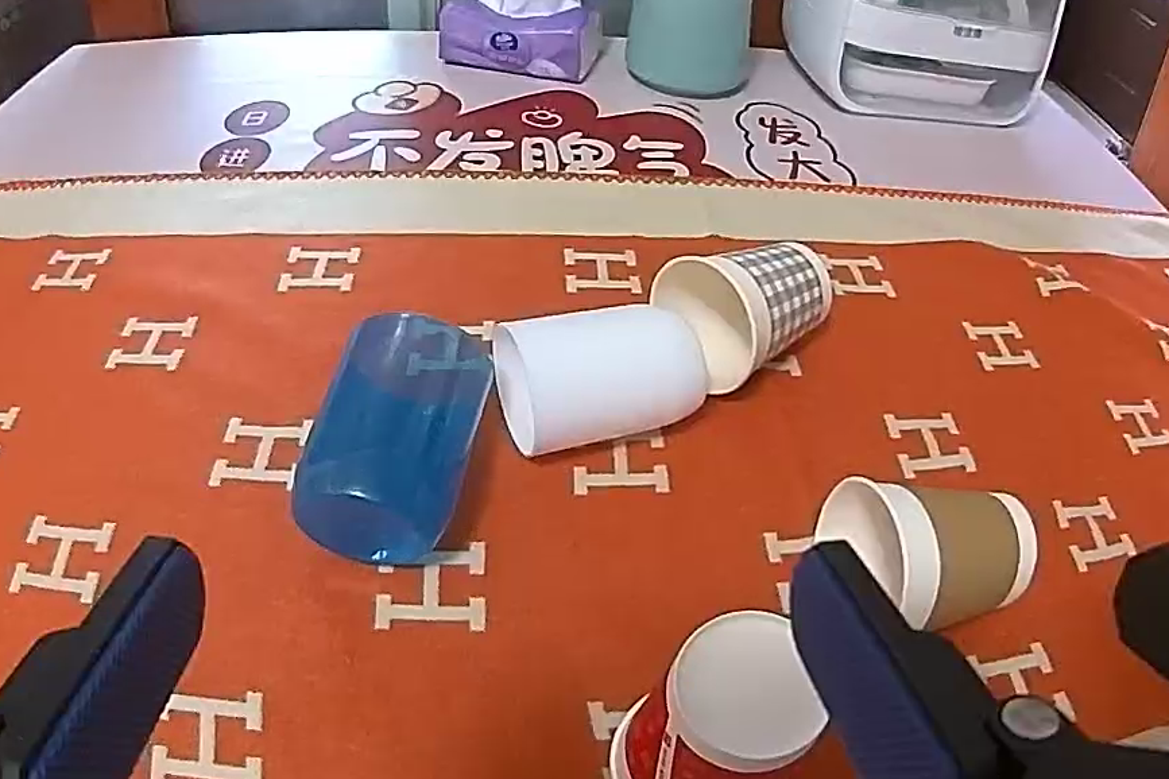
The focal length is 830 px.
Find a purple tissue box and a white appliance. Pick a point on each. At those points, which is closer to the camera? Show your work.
Purple tissue box: pixel (523, 31), depth ≈ 72.8 cm
White appliance: pixel (928, 4), depth ≈ 64.5 cm
Compare the depths: 64.5 < 72.8
Closer: white appliance
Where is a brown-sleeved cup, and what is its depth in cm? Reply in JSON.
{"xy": [935, 550], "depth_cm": 28.8}
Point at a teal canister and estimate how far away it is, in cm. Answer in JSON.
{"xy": [692, 11], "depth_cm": 68.1}
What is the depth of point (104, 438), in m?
0.404
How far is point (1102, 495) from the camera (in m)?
0.377
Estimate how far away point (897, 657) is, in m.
0.086
